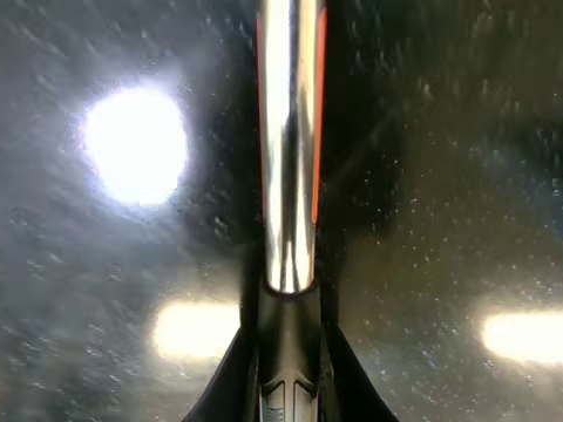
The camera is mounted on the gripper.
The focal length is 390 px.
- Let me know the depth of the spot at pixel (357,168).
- I'd estimate 79 mm.
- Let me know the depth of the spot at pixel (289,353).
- I'd estimate 84 mm.
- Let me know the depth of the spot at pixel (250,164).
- I'd estimate 79 mm.
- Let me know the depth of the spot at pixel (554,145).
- I'd estimate 76 mm.
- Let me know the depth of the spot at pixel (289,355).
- I'd estimate 84 mm.
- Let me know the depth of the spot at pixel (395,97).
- I'd estimate 73 mm.
